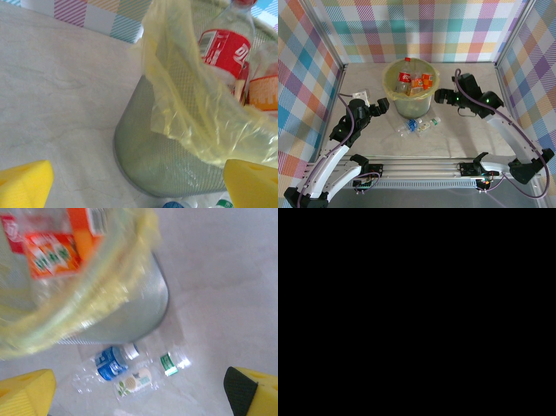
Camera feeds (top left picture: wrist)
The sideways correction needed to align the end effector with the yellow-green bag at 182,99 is 0.04 m to the right.
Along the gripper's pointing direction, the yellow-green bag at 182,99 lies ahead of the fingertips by 0.06 m.
